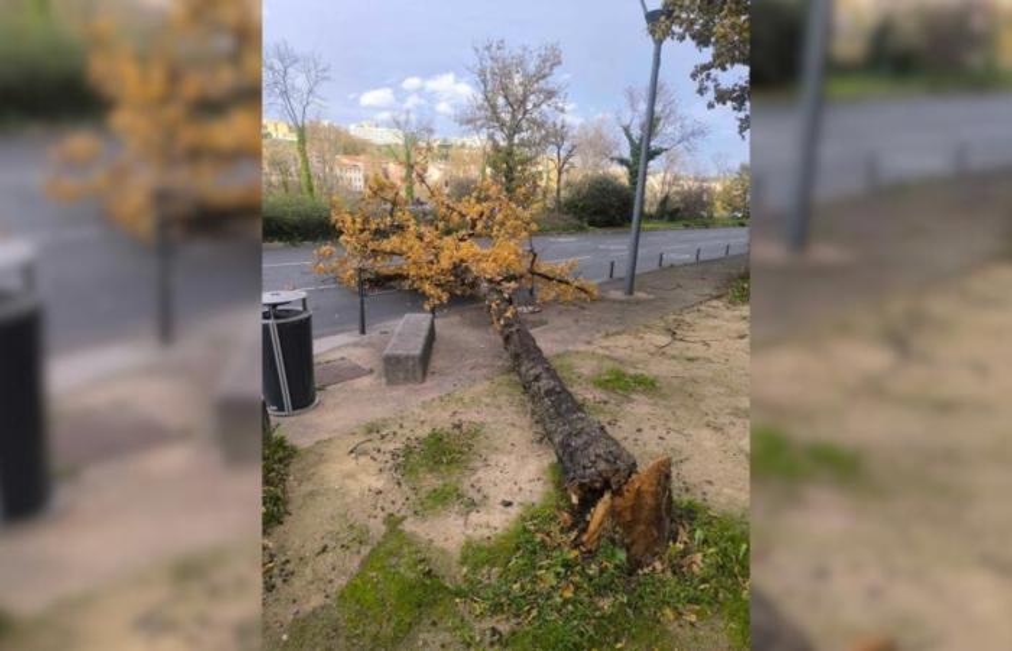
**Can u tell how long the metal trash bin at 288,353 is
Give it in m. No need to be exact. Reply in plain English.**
Taking its longest dimension, the metal trash bin at 288,353 measures about 0.9 m.

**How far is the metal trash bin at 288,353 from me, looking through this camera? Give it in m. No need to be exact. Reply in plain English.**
Judging by eye, the metal trash bin at 288,353 is 5.0 m from the camera.

